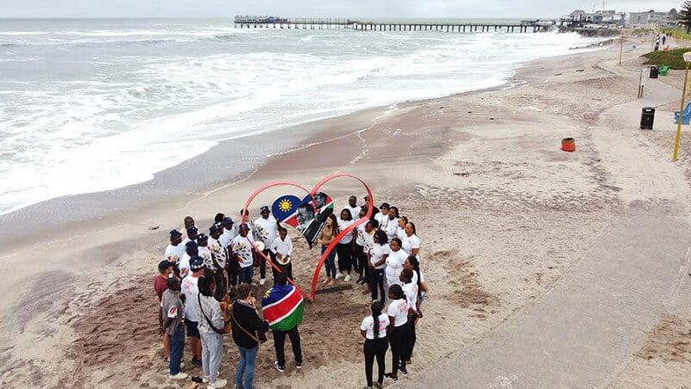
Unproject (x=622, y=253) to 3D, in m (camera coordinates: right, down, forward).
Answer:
(5.34, 1.13, 9.91)

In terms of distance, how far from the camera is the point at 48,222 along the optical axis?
41.5 ft

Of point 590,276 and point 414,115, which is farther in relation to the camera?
point 414,115

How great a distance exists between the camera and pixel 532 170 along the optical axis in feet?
51.2

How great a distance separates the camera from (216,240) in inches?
324

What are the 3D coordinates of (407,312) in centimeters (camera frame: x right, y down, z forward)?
(76, 142, 628)

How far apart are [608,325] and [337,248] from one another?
447cm

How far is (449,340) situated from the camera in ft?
24.2

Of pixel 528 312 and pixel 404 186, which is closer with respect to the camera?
pixel 528 312

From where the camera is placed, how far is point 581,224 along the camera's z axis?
1151 cm

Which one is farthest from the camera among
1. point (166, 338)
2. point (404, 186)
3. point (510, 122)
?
point (510, 122)

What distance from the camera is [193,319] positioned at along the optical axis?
664 cm

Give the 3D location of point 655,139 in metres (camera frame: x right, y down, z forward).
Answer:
(11.31, -2.01, 18.77)

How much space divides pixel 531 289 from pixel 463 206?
4485 millimetres

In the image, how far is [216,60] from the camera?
5011cm

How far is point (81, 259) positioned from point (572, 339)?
931 cm

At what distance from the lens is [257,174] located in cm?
1618

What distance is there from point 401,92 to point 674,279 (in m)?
25.6

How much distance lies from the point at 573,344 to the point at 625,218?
19.4ft

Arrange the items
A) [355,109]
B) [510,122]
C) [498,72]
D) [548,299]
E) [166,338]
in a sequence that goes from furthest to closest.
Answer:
1. [498,72]
2. [355,109]
3. [510,122]
4. [548,299]
5. [166,338]

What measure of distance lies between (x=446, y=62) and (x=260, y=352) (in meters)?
52.9

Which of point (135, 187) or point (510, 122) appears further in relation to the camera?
point (510, 122)

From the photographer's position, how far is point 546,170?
51.0 ft
